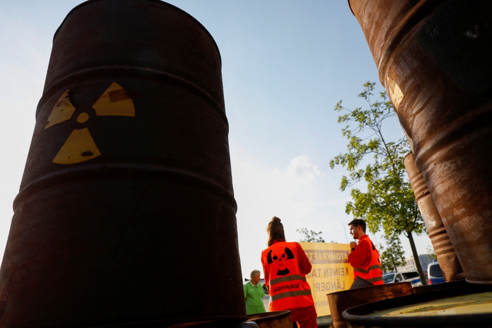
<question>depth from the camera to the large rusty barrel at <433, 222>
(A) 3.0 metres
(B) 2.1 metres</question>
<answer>(B)</answer>
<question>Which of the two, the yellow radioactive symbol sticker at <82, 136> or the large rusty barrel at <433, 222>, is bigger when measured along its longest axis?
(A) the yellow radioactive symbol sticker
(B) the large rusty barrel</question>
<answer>(B)</answer>
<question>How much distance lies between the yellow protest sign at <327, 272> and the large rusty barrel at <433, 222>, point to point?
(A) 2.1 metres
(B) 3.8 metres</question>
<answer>(A)</answer>
